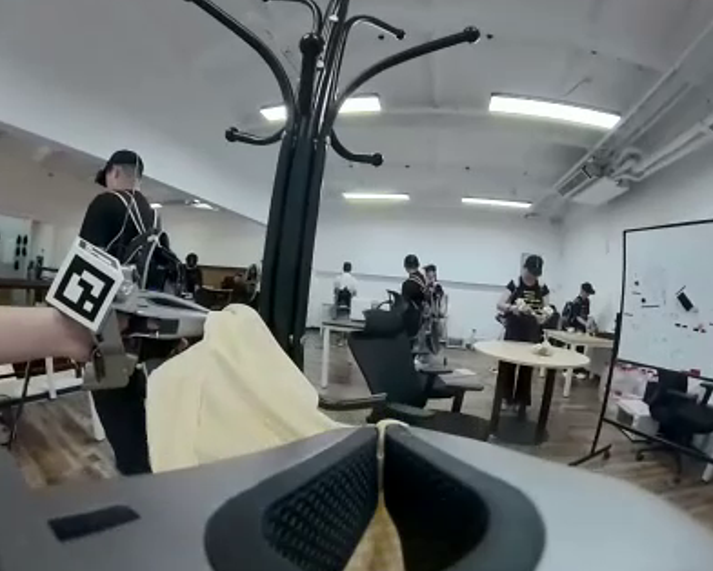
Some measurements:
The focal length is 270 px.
The range from the camera to the surface at x=257, y=164 is 4.36 m.
The surface at x=482, y=211 has a depth from the camera of 5.25 m.
The camera is separated from the surface at x=242, y=188 by 4.19 m.
